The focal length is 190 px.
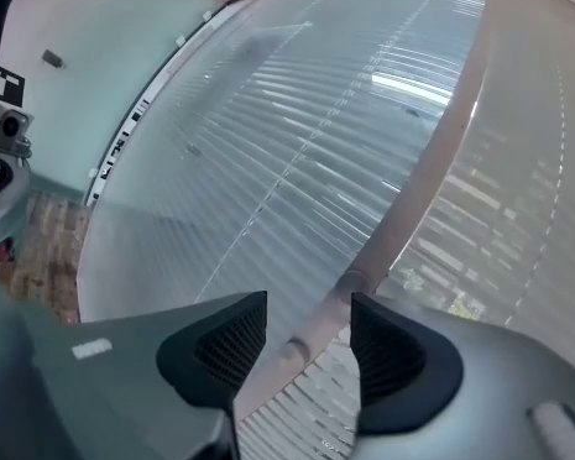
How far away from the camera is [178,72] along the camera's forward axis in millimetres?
597

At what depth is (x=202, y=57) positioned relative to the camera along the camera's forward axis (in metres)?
0.55

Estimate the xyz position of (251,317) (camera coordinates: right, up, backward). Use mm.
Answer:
(-17, -42, -86)

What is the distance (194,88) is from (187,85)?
0.08 meters

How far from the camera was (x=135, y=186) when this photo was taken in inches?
20.56

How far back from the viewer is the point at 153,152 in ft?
1.66

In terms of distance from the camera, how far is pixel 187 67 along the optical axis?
570mm

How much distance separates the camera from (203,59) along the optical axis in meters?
0.53

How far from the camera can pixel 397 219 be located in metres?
0.16

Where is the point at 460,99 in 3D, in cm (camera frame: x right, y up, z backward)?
(18.9, 14.0, -12.3)

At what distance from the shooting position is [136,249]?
412 mm

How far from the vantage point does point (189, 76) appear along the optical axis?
53.7 centimetres

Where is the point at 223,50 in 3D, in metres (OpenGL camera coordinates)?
(-0.255, 0.638, -0.485)
